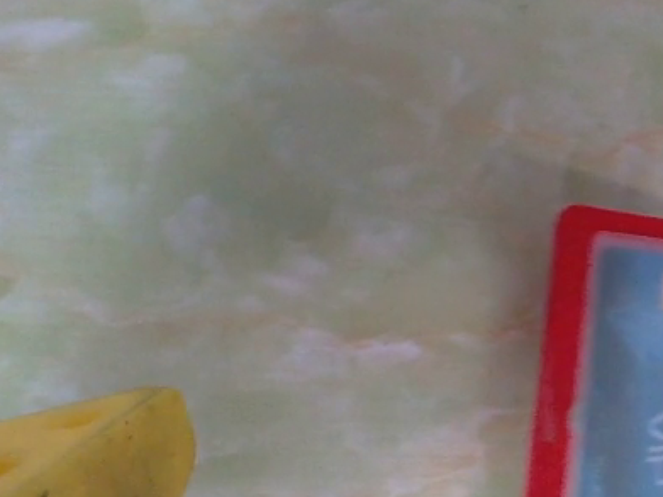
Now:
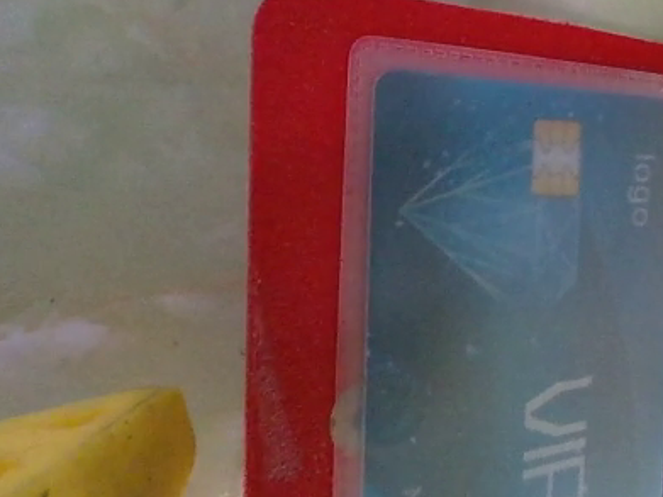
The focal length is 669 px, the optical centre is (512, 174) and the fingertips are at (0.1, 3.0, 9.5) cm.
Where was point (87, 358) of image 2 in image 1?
[412, 364]
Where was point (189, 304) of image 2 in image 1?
[466, 340]
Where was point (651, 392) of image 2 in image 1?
out of view
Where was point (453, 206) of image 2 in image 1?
[628, 314]
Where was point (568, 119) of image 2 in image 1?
out of view
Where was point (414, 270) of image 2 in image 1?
[610, 346]
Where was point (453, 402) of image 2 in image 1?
[620, 414]
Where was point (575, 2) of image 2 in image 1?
out of view
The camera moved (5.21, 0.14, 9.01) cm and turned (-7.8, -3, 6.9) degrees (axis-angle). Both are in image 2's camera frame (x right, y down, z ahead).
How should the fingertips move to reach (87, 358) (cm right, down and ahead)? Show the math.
Match in image 1: (412, 364)
Lens distortion: small
Without the rotation = (412, 364) rotated by (7.8, 3, -6.9) degrees = (467, 276)
Disparity in x = 467 - 87 = 380 px
Pixels from centre = 467 - 512 = -45 px
Depth = (focal length * move right - pixels from centre * move ahead) / disparity = (669 * 5.21 - (-45) * 9.01) / 380 = (3485.49 - (-405.45)) / 380 = 3890.94 / 380 = 10.2 cm
Right of the camera = (x - centre x) * depth / focal length = (87 - 512) * 10.2 / 669 = -6.5 cm
Down from the camera = (y - centre y) * depth / focal length = (358 - 174) * 10.2 / 669 = 2.8 cm
From the fingertips = (right, down, depth) - fingertips = (-6.5, 2.8, 10.2) - (0.1, 3.0, 9.5) = (-6.6, -0.2, 0.7) cm
Is that point where the fingertips would close? no
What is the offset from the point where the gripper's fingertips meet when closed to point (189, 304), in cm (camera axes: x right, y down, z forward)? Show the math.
Match in image 1: (466, 340)
Lens distortion: small
Without the rotation = (466, 340) rotated by (7.8, 3, -6.9) degrees = (516, 248)
Disparity in x = 516 - 189 = 327 px
Pixels from centre = 516 - 512 = 4 px
Depth = (focal length * move right - pixels from centre * move ahead) / disparity = (669 * 5.21 - 4 * 9.01) / 327 = (3485.49 - 36.04) / 327 = 3449.45 / 327 = 10.5 cm
Right of the camera = (x - centre x) * depth / focal length = (189 - 512) * 10.5 / 669 = -5.1 cm
Down from the camera = (y - centre y) * depth / focal length = (304 - 174) * 10.5 / 669 = 2.0 cm
From the fingertips = (right, down, depth) - fingertips = (-5.1, 2.0, 10.5) - (0.1, 3.0, 9.5) = (-5.2, -1.0, 1.0) cm
Is that point where the fingertips would close? no
